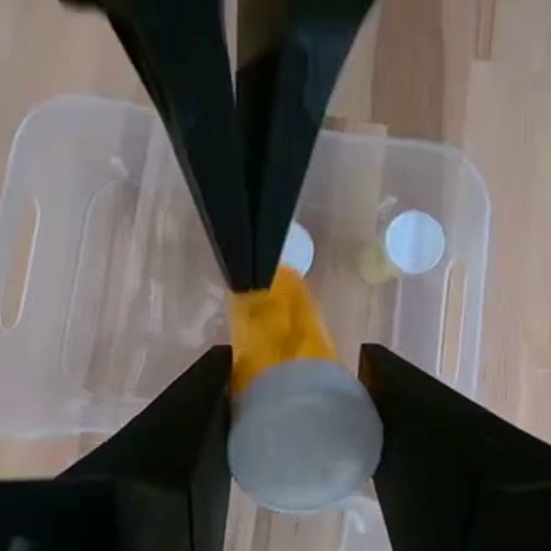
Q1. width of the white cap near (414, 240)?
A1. Approx. 27 millimetres

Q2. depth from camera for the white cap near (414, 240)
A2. Approx. 232 millimetres

